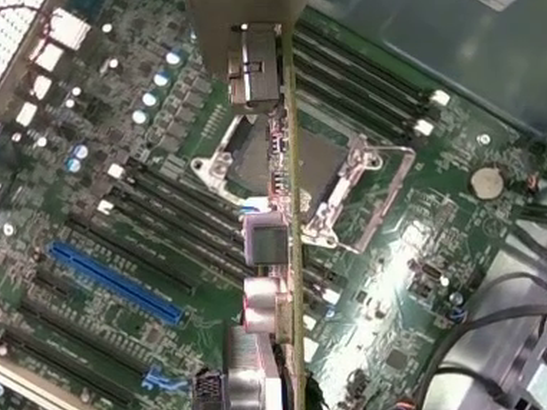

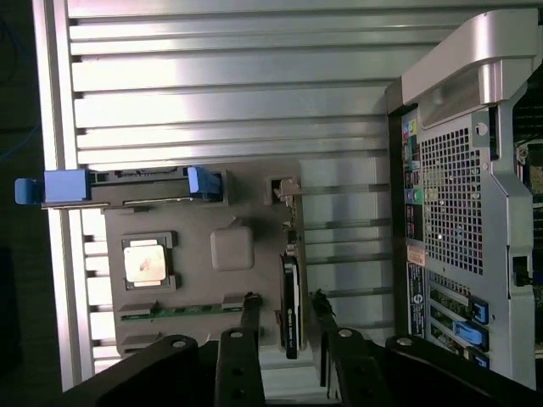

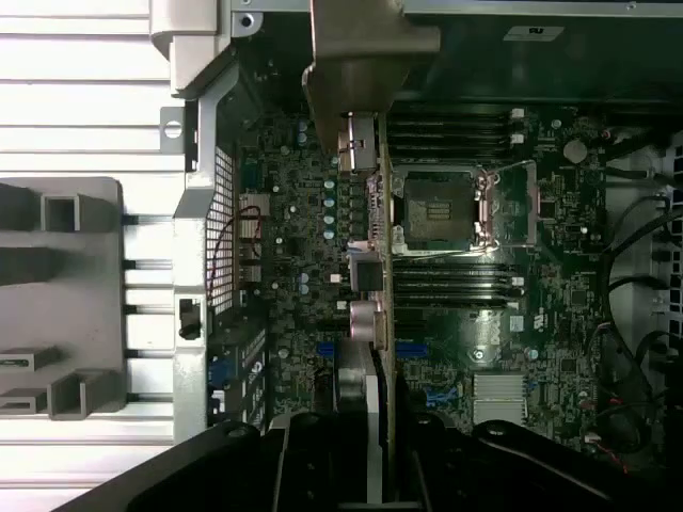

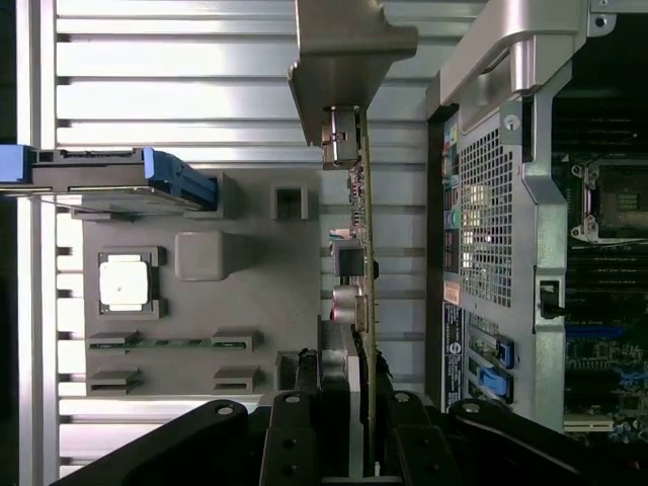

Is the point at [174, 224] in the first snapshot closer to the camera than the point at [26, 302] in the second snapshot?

Yes.

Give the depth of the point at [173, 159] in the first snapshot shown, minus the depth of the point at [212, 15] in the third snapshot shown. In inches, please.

7 inches.

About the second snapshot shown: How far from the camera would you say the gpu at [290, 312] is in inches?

12 inches.

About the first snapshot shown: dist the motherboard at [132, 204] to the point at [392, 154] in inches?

6 inches.

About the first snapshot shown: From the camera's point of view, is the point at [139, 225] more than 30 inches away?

No.

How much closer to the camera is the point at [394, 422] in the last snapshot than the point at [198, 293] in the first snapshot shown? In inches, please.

10 inches.

